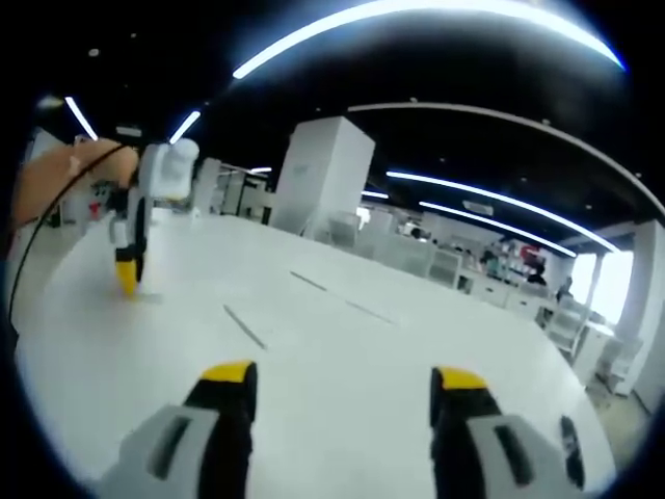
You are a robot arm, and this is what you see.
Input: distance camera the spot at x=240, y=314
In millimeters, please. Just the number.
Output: 264
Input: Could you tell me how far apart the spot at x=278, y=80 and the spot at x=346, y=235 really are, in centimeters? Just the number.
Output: 231.8
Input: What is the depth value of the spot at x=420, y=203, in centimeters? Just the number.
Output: 435.3
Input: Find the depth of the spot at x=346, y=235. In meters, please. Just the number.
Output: 2.535
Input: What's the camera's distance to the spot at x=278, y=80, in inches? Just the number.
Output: 80.5
